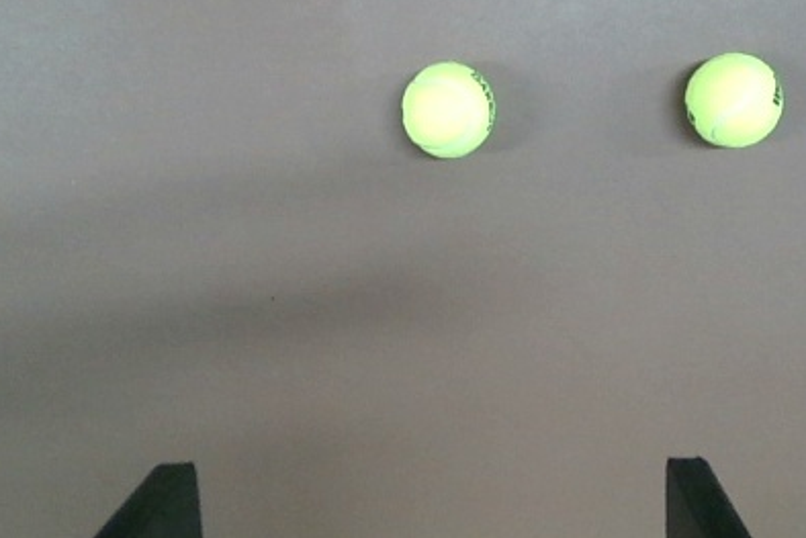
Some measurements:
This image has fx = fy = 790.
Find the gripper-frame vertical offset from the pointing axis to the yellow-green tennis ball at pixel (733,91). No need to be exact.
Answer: up by 8 cm
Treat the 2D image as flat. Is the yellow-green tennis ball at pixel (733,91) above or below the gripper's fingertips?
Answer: above
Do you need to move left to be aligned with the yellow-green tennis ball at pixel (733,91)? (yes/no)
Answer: no
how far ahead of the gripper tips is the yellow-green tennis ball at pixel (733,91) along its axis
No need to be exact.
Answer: 39 cm
